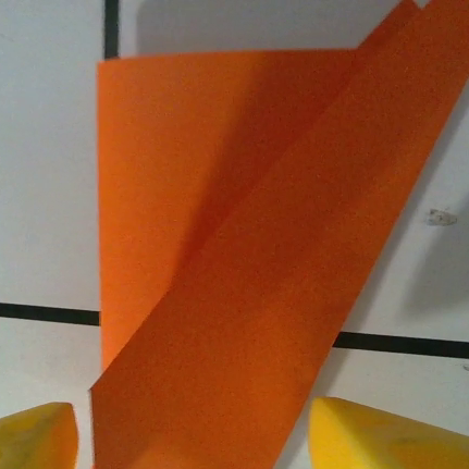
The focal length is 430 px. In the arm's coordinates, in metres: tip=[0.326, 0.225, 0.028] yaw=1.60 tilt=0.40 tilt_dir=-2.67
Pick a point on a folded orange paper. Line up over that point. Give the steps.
Folded orange paper: at (269, 272)
Going straight down, the gripper lands at: (196, 408)
Error right in the picture ≈ 0.017 m
Error up in the picture ≈ 0.033 m
Picture right, in the arm's axes = (cos(yaw), sin(yaw)) = (cos(1.60), sin(1.60)) = (-0.029, 1.000)
Picture up, in the arm's axes = (-sin(yaw), cos(yaw)) = (-1.000, -0.029)
Move = error right × picture right + error up × picture up = 0.017 × (-0.029, 1.000) + 0.033 × (-1.000, -0.029) = (-0.033, 0.016) m
New position = tip + move = (0.326, 0.225) + (-0.033, 0.016) = (0.293, 0.241) m
Distance to move = √((-0.033)² + 0.016²) = 0.037 m
Lined up to begin with (within 0.02 m)? 0.037 ≥ 0.02, so no
